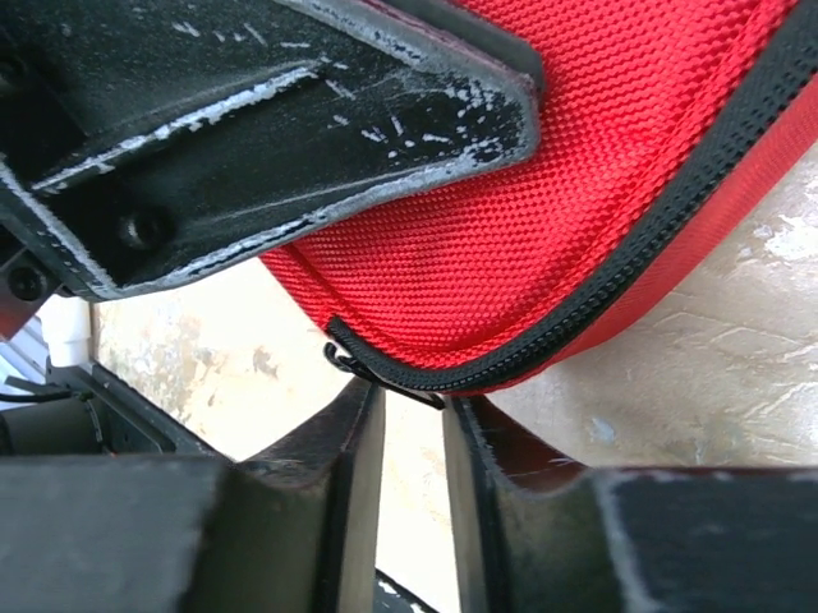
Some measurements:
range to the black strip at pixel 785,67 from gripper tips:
11.0 cm
